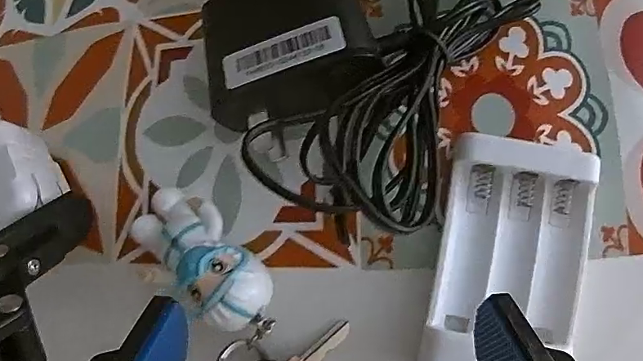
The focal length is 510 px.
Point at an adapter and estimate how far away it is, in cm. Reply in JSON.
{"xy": [288, 40], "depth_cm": 14.6}
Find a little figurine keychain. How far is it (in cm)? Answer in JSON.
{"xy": [221, 283], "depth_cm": 14.0}
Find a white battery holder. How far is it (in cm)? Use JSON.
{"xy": [520, 206], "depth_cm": 15.0}
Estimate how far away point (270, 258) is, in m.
0.166
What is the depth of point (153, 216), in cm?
16.2
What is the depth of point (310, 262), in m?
0.164
